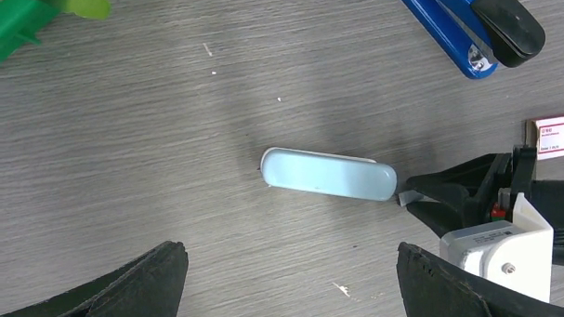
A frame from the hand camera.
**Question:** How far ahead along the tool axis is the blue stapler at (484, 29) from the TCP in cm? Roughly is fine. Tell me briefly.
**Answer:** Around 19 cm forward.

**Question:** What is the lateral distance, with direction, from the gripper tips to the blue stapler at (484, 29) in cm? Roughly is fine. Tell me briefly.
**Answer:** Roughly 15 cm right for the blue stapler at (484, 29).

